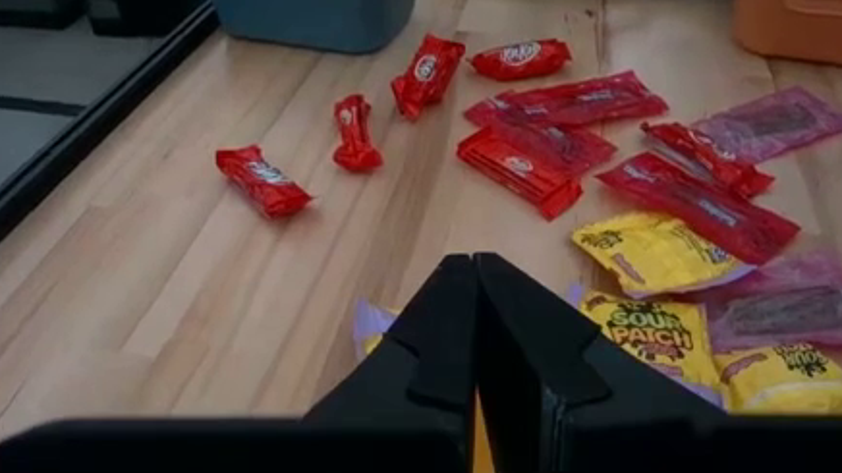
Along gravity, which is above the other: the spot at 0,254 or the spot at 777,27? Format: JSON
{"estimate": "spot at 777,27"}
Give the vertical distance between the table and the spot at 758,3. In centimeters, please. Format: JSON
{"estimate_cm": 4.8}
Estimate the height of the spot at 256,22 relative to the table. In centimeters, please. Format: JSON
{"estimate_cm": 2.5}
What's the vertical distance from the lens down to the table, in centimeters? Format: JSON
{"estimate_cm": 28.5}
